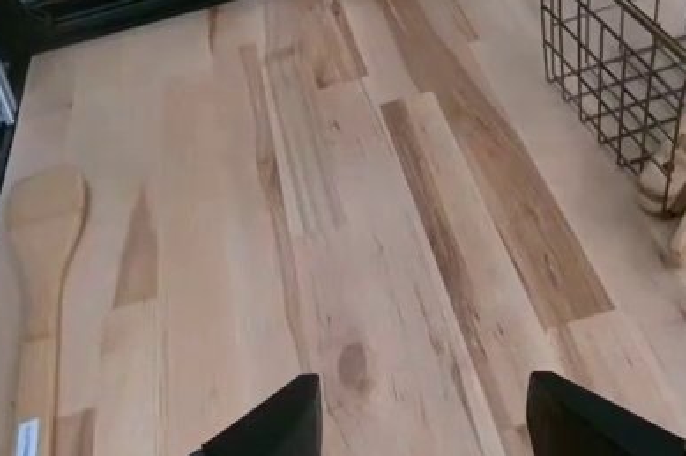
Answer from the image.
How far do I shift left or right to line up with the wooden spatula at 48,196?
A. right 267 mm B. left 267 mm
B.
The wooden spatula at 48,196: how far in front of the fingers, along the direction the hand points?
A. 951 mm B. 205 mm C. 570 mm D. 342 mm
D.
